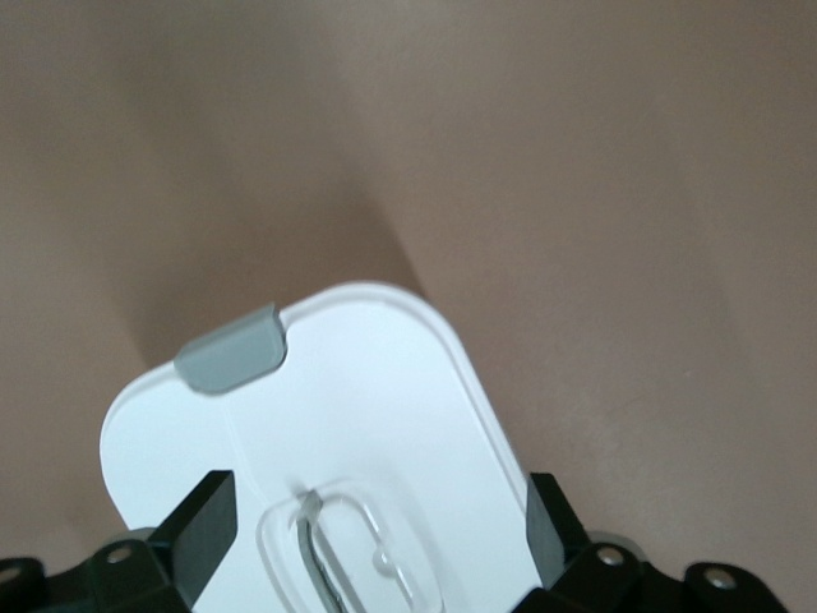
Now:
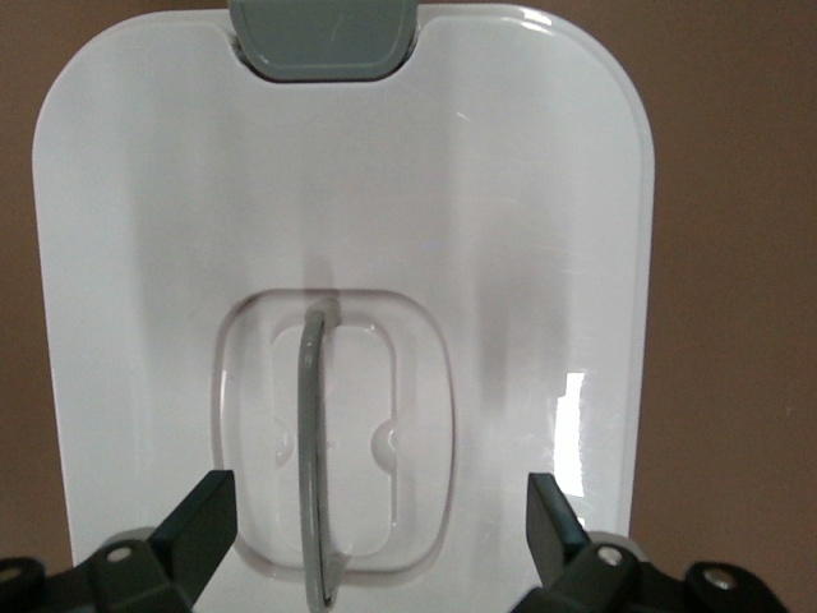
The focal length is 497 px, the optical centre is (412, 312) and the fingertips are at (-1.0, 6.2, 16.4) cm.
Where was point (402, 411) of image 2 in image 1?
[384, 538]
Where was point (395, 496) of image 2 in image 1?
[404, 588]
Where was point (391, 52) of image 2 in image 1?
[276, 353]
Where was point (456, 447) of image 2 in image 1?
[426, 546]
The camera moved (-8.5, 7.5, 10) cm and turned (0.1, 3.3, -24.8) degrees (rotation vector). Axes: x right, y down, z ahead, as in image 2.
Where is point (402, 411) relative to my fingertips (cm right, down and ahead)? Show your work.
In image 1: (384, 538)
Lens distortion: small
Without the rotation = (384, 538) rotated by (-0.1, -3.3, 24.8) degrees = (262, 502)
Disparity in x = 262 - 402 = -140 px
Pixels from centre = 262 - 412 = -150 px
Depth = (focal length * move right - pixels from centre * move ahead) / disparity = (497 * (-8.5) - (-150) * 10) / (-140) = (-4224.5 - (-1500)) / (-140) = -2724.5 / (-140) = 19.5 cm
Right of the camera = (x - centre x) * depth / focal length = (402 - 412) * 19.5 / 497 = -0.4 cm
Down from the camera = (y - centre y) * depth / focal length = (411 - 312) * 19.5 / 497 = 3.9 cm
Offset = (right, down, depth) - fingertips = (-0.4, 3.9, 19.5) - (-1.0, 6.2, 16.4) = (0.6, -2.3, 3.1) cm
If I closed now, would that point be between the fingertips? no
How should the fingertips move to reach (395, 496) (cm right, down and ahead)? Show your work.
In image 1: (404, 588)
Lens distortion: small
Without the rotation = (404, 588) rotated by (-0.1, -3.3, 24.8) degrees = (260, 556)
Disparity in x = 260 - 395 = -135 px
Pixels from centre = 260 - 412 = -152 px
Depth = (focal length * move right - pixels from centre * move ahead) / disparity = (497 * (-8.5) - (-152) * 10) / (-135) = (-4224.5 - (-1520)) / (-135) = -2704.5 / (-135) = 20.0 cm
Right of the camera = (x - centre x) * depth / focal length = (395 - 412) * 20.0 / 497 = -0.7 cm
Down from the camera = (y - centre y) * depth / focal length = (496 - 312) * 20.0 / 497 = 7.4 cm
Offset = (right, down, depth) - fingertips = (-0.7, 7.4, 20.0) - (-1.0, 6.2, 16.4) = (0.3, 1.2, 3.6) cm
If I closed now, would that point be between the fingertips? no
